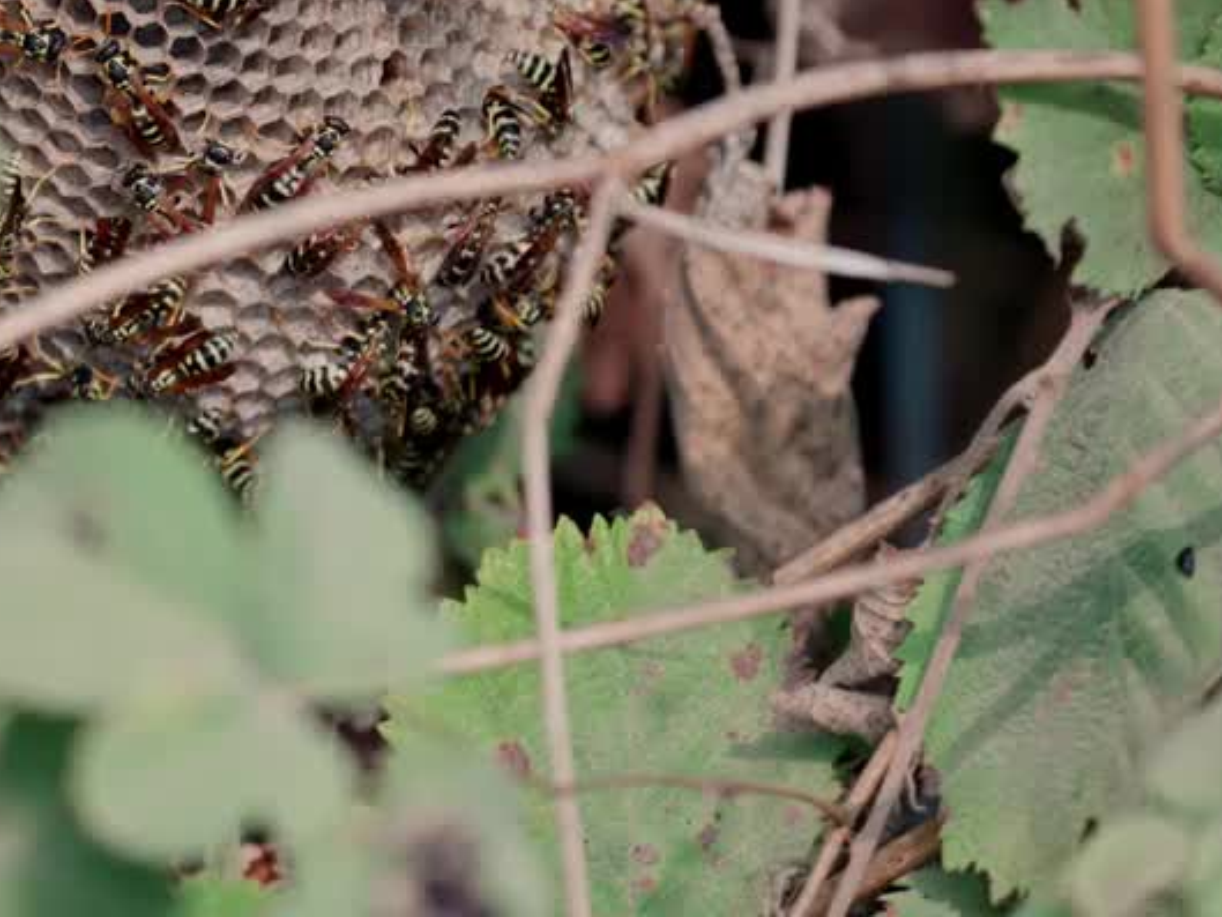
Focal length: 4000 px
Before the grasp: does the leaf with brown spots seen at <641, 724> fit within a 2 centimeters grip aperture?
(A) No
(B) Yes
A

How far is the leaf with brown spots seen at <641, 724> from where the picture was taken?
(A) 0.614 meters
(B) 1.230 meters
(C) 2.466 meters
A

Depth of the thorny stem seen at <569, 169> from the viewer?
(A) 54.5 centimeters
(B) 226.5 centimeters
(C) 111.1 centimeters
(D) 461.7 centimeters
A

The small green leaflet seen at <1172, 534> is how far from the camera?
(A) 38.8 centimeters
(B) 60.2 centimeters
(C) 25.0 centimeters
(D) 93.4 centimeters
B

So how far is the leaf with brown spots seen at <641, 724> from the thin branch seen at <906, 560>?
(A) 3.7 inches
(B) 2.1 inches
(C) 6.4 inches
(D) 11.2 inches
A

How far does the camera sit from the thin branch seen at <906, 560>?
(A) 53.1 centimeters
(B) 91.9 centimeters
A

